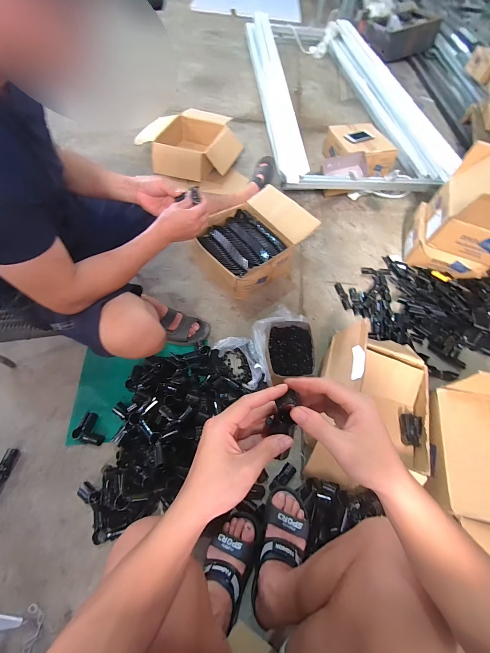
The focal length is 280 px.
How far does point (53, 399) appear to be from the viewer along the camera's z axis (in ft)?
2.732

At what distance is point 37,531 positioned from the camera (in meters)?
0.677

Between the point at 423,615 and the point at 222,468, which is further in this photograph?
the point at 423,615

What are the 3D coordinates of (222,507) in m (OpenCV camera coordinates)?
(-0.023, 0.178, 0.273)

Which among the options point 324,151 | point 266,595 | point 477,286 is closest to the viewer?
point 266,595

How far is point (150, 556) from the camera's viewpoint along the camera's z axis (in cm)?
26.4

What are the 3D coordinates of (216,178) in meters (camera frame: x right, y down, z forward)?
(-0.145, -0.759, 1.428)

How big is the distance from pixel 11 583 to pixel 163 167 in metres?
1.613

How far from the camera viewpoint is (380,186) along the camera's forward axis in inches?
51.79

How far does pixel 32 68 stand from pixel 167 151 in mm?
542

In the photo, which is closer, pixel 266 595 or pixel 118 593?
pixel 118 593

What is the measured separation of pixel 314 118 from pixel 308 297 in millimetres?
1448

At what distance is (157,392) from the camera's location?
752 millimetres

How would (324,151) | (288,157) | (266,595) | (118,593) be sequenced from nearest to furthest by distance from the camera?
1. (118,593)
2. (266,595)
3. (288,157)
4. (324,151)

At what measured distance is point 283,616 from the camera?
49.9 cm

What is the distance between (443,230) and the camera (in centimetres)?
103.5

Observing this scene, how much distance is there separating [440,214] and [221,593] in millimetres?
1364

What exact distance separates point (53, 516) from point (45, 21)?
1632mm

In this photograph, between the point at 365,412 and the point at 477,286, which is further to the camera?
the point at 477,286

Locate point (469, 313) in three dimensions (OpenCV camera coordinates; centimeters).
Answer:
(81.5, -4.6, 101.7)

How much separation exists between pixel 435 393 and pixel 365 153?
1157 mm

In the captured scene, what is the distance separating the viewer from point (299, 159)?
4.166 feet

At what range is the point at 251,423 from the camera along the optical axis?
13.01 inches
